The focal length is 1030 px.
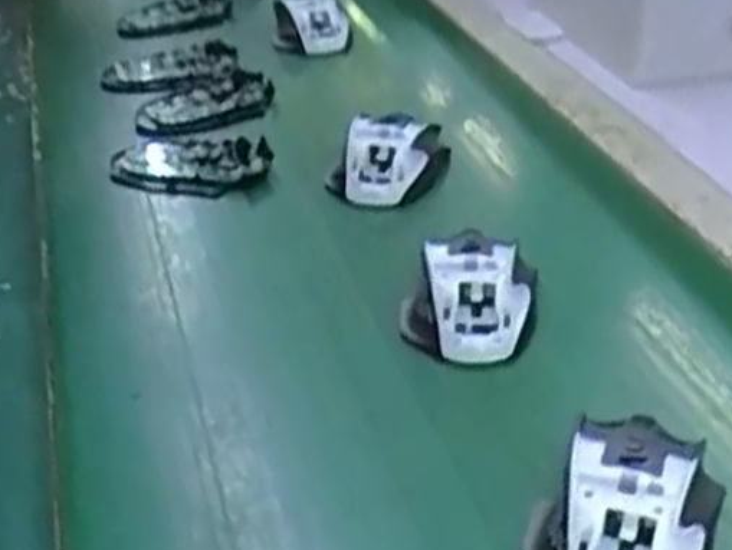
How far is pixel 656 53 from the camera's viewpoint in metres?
0.866

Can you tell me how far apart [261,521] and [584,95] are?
0.531 m

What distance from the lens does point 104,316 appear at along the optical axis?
62.0cm

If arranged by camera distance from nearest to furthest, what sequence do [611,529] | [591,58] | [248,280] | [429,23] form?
[611,529]
[248,280]
[591,58]
[429,23]

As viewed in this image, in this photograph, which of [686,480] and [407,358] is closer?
[686,480]

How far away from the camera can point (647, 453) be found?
44.5cm

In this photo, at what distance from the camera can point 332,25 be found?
99.5cm

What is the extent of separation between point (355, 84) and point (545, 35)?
189 mm

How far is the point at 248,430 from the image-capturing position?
51.2cm

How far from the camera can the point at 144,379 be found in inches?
22.12

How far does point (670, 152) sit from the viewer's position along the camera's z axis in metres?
0.759

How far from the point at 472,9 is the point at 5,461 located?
29.14 inches

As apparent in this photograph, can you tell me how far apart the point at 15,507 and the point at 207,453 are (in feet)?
0.293

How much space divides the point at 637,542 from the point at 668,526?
14 millimetres

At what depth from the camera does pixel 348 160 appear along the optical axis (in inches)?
27.75

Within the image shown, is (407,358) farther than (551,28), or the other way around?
(551,28)

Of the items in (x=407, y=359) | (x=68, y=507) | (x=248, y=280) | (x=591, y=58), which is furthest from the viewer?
(x=591, y=58)

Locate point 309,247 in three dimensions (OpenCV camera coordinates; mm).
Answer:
(-37, -18, 682)

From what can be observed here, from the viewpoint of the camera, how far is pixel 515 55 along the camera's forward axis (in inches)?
37.51

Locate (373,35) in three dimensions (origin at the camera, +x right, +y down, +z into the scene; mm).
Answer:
(7, -239, 1023)

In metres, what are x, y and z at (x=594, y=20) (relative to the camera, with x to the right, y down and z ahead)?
(0.210, -0.234, 0.940)

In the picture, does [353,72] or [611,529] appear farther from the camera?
[353,72]

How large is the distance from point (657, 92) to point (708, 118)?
70 millimetres
